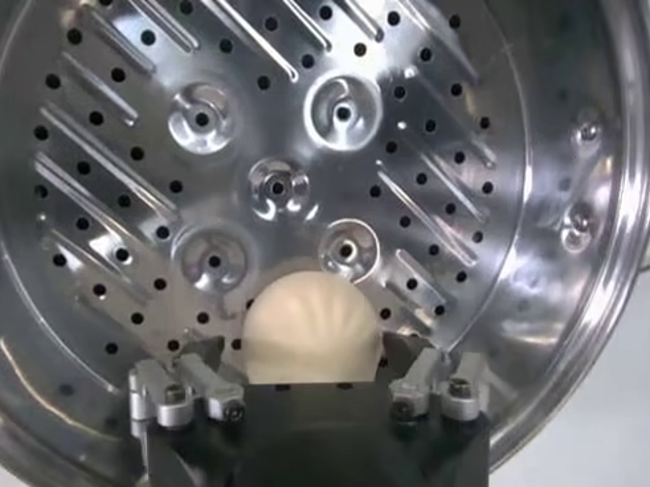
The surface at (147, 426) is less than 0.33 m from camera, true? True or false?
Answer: true
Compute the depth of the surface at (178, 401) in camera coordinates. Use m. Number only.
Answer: 0.146
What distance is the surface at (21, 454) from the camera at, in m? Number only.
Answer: 0.147
